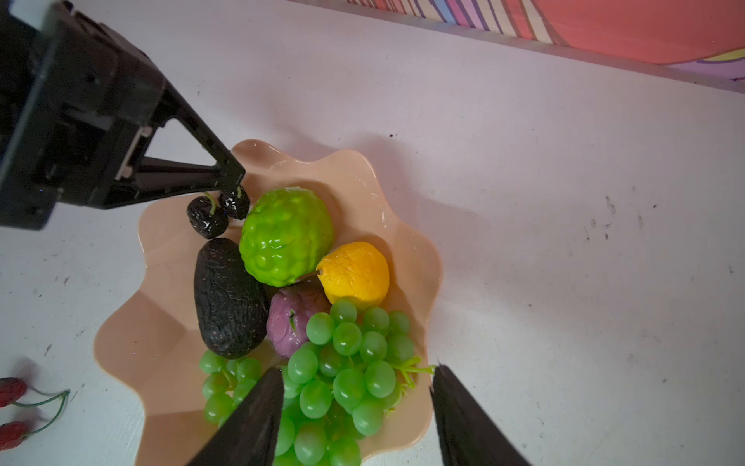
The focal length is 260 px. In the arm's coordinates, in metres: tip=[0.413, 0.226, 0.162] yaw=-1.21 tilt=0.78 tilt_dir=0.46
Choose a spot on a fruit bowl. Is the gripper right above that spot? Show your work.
Fruit bowl: pixel (148, 346)
Spot straight below the gripper: (367, 356)
Error right in the picture: about -0.172 m
Error up in the picture: about 0.002 m
Picture right, in the arm's axes = (cos(yaw), sin(yaw)) = (cos(-1.21), sin(-1.21)) = (0.353, -0.936)
Picture up, in the arm's axes = (-sin(yaw), cos(yaw)) = (0.936, 0.353)
Move = error right * picture right + error up * picture up = -0.172 * (0.353, -0.936) + 0.002 * (0.936, 0.353) = (-0.059, 0.162) m
Goal = tip + move = (0.413, 0.226) + (-0.059, 0.162) = (0.354, 0.388) m
Length of the move = sqrt((-0.059)^2 + 0.162^2) = 0.172 m
Lined up (within 0.02 m)? 0.172 >= 0.02, so no
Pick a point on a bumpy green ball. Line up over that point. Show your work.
Bumpy green ball: pixel (288, 228)
Spot straight below the gripper: (367, 356)
Error right in the picture: about -0.053 m
Error up in the picture: about 0.077 m
Picture right, in the arm's axes = (cos(yaw), sin(yaw)) = (cos(-1.21), sin(-1.21)) = (0.353, -0.936)
Picture up, in the arm's axes = (-sin(yaw), cos(yaw)) = (0.936, 0.353)
Move = error right * picture right + error up * picture up = -0.053 * (0.353, -0.936) + 0.077 * (0.936, 0.353) = (0.053, 0.077) m
Goal = tip + move = (0.413, 0.226) + (0.053, 0.077) = (0.466, 0.303) m
Length of the move = sqrt(0.053^2 + 0.077^2) = 0.093 m
Lined up before the move (within 0.02 m)? 0.093 >= 0.02, so no
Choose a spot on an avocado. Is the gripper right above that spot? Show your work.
Avocado: pixel (231, 299)
Spot straight below the gripper: (367, 356)
Error right in the picture: about -0.102 m
Error up in the picture: about 0.034 m
Picture right, in the arm's axes = (cos(yaw), sin(yaw)) = (cos(-1.21), sin(-1.21)) = (0.353, -0.936)
Picture up, in the arm's axes = (-sin(yaw), cos(yaw)) = (0.936, 0.353)
Move = error right * picture right + error up * picture up = -0.102 * (0.353, -0.936) + 0.034 * (0.936, 0.353) = (-0.004, 0.107) m
Goal = tip + move = (0.413, 0.226) + (-0.004, 0.107) = (0.409, 0.333) m
Length of the move = sqrt((-0.004)^2 + 0.107^2) = 0.107 m
Lined up (within 0.02 m)? 0.107 >= 0.02, so no
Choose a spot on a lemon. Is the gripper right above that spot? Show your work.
Lemon: pixel (353, 269)
Spot straight below the gripper: (367, 356)
Error right in the picture: about -0.009 m
Error up in the picture: about 0.052 m
Picture right, in the arm's axes = (cos(yaw), sin(yaw)) = (cos(-1.21), sin(-1.21)) = (0.353, -0.936)
Picture up, in the arm's axes = (-sin(yaw), cos(yaw)) = (0.936, 0.353)
Move = error right * picture right + error up * picture up = -0.009 * (0.353, -0.936) + 0.052 * (0.936, 0.353) = (0.045, 0.027) m
Goal = tip + move = (0.413, 0.226) + (0.045, 0.027) = (0.458, 0.253) m
Length of the move = sqrt(0.045^2 + 0.027^2) = 0.052 m
Lined up (within 0.02 m)? 0.052 >= 0.02, so no
